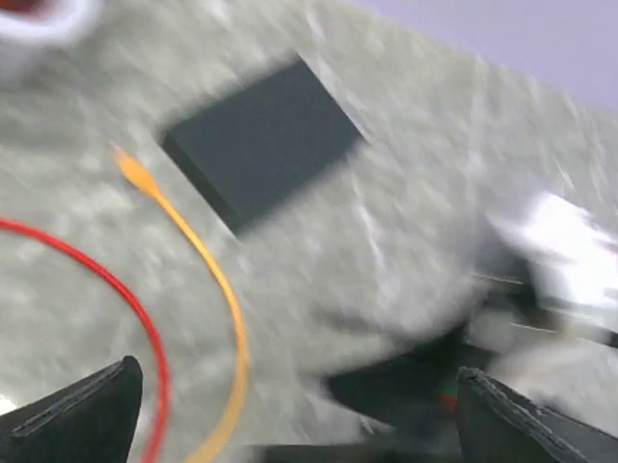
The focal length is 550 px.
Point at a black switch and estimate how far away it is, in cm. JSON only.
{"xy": [264, 140], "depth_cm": 44.8}
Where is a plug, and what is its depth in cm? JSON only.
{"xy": [131, 170], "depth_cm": 41.2}
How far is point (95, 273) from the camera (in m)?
0.38
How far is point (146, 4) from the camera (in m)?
0.46
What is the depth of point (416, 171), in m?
0.56
